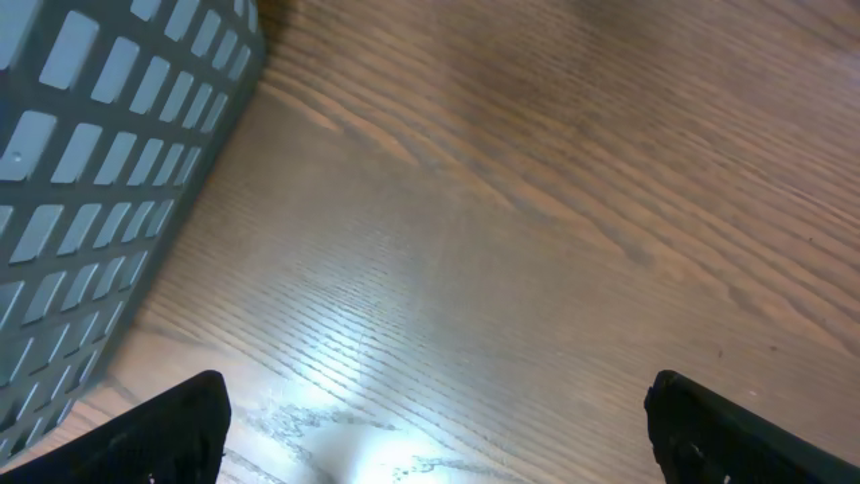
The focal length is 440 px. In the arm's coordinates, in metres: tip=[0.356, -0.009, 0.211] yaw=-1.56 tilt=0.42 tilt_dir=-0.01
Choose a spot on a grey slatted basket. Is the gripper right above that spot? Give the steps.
Grey slatted basket: pixel (129, 73)
Going straight down, the gripper lands at: (428, 279)
Error right in the picture ≈ -0.124 m
Error up in the picture ≈ 0.099 m
Picture right, in the arm's axes = (cos(yaw), sin(yaw)) = (cos(-1.56), sin(-1.56)) = (0.011, -1.000)
Picture up, in the arm's axes = (-sin(yaw), cos(yaw)) = (1.000, 0.011)
Move = error right × picture right + error up × picture up = -0.124 × (0.011, -1.000) + 0.099 × (1.000, 0.011) = (0.098, 0.125) m
Target = tip + move = (0.356, -0.009) + (0.098, 0.125) = (0.454, 0.116) m
Length of the move = √(0.098² + 0.125²) = 0.159 m
Lined up (within 0.02 m)? 0.159 ≥ 0.02, so no
